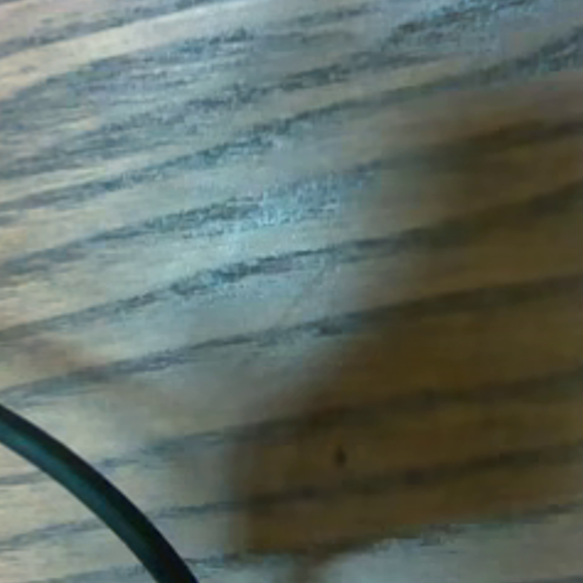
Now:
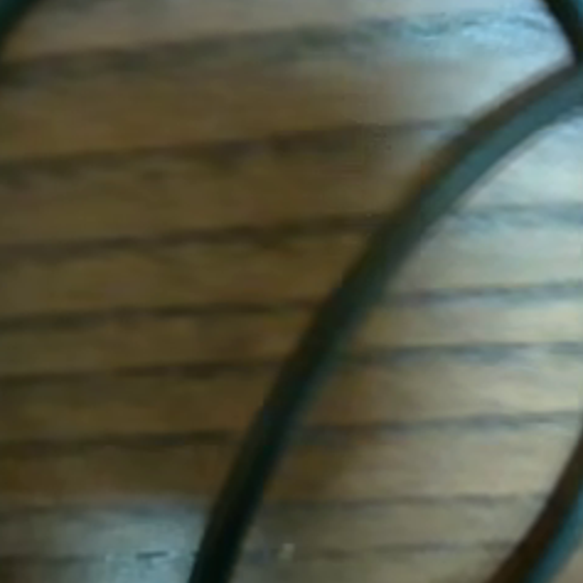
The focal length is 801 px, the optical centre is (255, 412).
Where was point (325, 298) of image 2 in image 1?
out of view
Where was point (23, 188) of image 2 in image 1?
out of view
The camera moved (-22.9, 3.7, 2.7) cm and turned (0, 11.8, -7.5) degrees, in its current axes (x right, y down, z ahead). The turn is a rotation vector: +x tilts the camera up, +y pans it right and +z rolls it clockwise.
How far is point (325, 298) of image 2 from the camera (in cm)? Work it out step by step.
In image 1: out of view, so can't triangulate
Depth by eye ≈ 8.6 cm
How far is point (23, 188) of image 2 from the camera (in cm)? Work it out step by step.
In image 1: out of view, so can't triangulate
Depth by eye ≈ 8.3 cm
